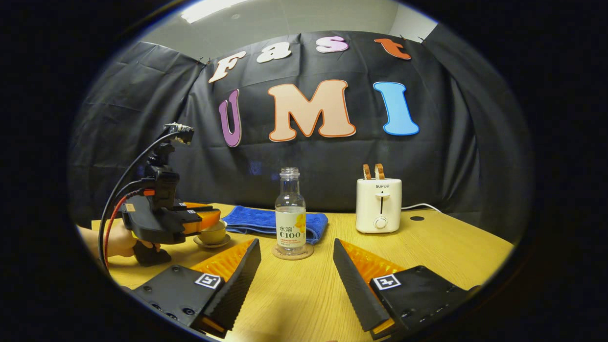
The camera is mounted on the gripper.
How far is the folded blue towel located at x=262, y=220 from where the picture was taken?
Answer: roughly 450 millimetres
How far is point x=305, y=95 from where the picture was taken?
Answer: roughly 634 millimetres
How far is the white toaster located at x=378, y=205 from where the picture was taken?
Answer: roughly 366 millimetres
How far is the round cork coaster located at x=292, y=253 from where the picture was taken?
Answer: roughly 288 millimetres
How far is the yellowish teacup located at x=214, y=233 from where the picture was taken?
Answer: roughly 279 millimetres
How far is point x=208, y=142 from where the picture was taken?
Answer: roughly 808 millimetres
